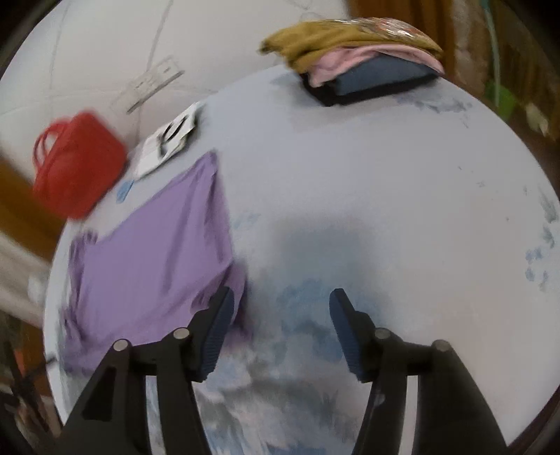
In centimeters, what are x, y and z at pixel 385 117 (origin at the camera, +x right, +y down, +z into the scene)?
(15.8, -17.9, 25.8)

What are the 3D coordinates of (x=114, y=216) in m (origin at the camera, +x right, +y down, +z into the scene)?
(-0.378, -0.046, 0.384)

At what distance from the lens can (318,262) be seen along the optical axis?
7.98 inches

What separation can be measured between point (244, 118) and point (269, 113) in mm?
51

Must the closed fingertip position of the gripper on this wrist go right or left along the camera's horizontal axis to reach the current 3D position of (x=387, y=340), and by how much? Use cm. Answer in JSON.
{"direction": "right", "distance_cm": 4.0}

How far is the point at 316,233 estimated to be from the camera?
21.6 centimetres

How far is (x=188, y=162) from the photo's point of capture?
1.160 feet

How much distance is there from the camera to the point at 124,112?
52.0cm

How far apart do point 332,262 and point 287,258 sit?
0.045 m

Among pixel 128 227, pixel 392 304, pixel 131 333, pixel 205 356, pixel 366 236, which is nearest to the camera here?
pixel 205 356

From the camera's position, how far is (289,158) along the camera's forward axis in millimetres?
275

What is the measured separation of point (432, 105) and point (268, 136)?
0.291m

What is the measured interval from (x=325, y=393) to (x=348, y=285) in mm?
102

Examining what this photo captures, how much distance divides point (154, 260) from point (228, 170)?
173mm

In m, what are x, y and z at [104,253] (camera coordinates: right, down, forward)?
(-0.367, 0.035, 0.339)

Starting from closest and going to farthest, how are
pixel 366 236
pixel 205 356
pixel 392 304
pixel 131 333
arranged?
pixel 205 356, pixel 392 304, pixel 366 236, pixel 131 333

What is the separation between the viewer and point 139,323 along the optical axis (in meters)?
0.235

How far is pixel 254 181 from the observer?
0.275 meters

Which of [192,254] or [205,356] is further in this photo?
[192,254]

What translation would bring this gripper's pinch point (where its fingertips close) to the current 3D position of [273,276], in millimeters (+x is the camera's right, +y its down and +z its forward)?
(-7, 2, 82)

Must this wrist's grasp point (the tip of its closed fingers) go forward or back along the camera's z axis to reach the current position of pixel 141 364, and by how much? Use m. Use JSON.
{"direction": "back", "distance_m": 0.070}

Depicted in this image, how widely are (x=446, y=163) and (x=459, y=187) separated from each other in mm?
38

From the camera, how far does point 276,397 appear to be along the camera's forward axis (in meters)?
0.157

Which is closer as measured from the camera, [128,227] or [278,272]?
[278,272]

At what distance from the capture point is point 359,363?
0.211ft

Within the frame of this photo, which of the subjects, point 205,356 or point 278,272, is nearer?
point 205,356

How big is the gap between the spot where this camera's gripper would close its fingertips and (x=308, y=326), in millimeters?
71
